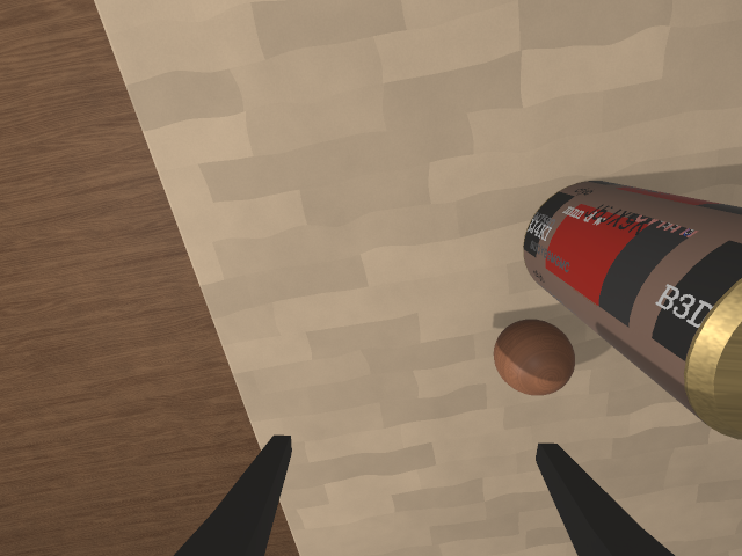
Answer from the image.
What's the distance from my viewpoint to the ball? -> Roughly 19.8cm.
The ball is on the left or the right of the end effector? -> Right.
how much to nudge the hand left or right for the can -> 7.4cm to the right.
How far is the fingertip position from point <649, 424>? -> Roughly 22.1cm.
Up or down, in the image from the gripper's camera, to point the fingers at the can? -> Up.
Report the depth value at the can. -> Roughly 12.1cm.
